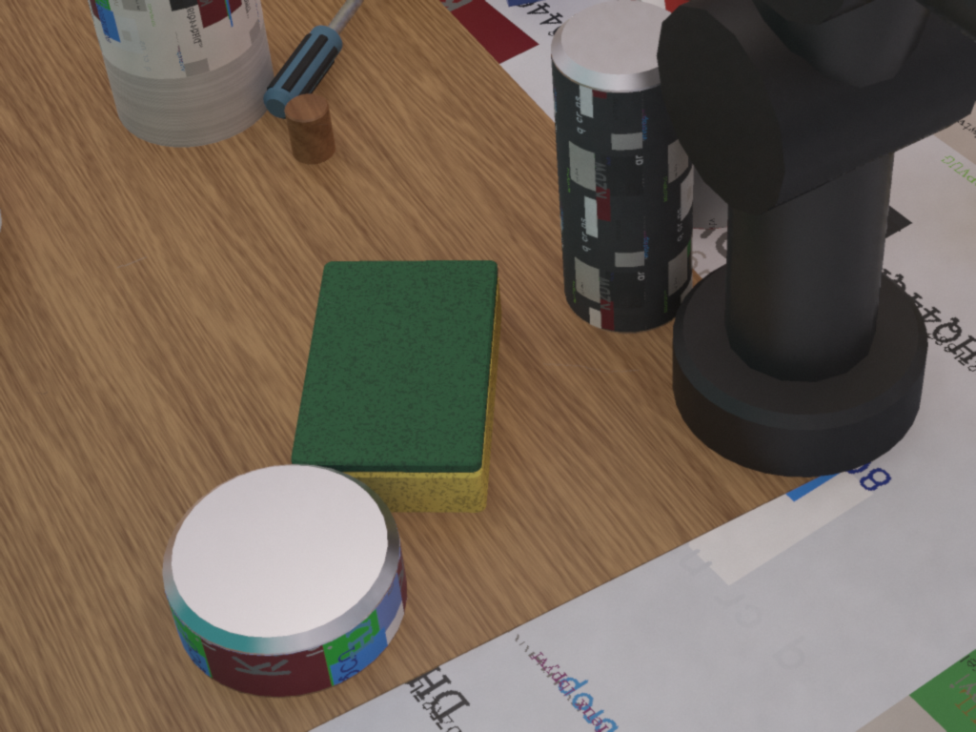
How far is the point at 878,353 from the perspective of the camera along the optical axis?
0.740 m

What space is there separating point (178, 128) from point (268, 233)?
7.7 centimetres

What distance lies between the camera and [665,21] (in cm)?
65.5

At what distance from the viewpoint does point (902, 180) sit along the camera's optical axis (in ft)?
2.817

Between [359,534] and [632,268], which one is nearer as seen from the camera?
[359,534]

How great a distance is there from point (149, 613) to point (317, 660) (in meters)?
0.082

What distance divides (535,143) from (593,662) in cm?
28.5

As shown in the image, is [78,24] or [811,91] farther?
[78,24]

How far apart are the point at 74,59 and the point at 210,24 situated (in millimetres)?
124

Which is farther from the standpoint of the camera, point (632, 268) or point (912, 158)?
point (912, 158)

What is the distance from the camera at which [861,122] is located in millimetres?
632

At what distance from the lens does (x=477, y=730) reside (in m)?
0.679

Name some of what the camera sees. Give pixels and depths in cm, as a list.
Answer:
- screwdriver [309, 61]: 91.7 cm

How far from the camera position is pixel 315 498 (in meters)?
0.710

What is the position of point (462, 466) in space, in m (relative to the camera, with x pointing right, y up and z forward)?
(-0.009, -0.037, 0.723)

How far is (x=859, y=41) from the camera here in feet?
1.987

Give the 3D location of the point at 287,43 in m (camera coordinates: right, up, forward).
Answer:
(-0.098, 0.157, 0.956)

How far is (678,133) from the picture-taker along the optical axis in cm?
68.2
